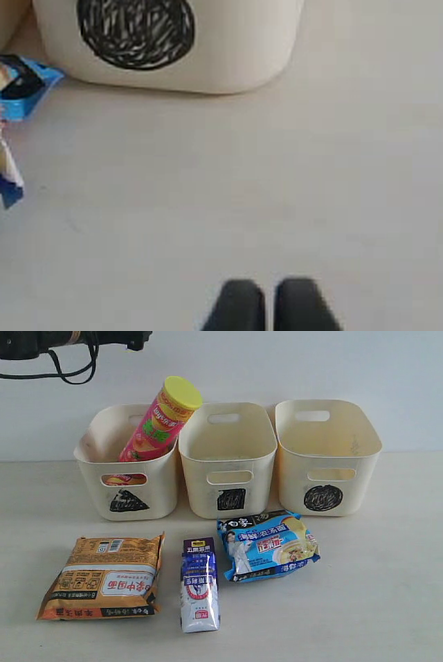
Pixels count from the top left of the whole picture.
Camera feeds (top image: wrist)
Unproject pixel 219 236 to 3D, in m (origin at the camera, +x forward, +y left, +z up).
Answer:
(0.388, 0.001, -0.034)

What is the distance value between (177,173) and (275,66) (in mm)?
103

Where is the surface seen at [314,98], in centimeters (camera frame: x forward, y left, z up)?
(47.8, -5.6, 4.0)

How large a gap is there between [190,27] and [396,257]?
172mm

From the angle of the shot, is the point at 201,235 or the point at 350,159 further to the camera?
the point at 350,159

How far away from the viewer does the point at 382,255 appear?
37.3cm

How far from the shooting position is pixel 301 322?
102 mm

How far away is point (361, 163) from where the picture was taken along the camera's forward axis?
1.401 feet

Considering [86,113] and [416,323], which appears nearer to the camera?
[416,323]

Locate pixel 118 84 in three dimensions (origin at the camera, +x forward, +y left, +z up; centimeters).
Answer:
(48.4, 6.2, 4.9)

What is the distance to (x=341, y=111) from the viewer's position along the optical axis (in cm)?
46.7

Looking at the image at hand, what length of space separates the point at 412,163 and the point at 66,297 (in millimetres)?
192

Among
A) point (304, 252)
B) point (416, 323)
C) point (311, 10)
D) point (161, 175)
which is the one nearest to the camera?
point (416, 323)

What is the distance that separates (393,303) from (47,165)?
19.8cm

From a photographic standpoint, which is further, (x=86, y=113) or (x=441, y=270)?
(x=86, y=113)

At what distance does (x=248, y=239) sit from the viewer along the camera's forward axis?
38.5 cm

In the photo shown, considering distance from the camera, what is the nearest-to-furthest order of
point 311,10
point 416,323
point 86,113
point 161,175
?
point 416,323 → point 161,175 → point 86,113 → point 311,10

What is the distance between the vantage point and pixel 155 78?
0.47 m

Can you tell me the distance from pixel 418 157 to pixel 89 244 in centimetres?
18.0

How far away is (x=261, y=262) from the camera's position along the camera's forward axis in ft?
1.23

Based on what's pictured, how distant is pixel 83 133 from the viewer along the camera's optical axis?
0.46m

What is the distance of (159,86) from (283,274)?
162mm

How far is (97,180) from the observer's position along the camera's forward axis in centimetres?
42.5
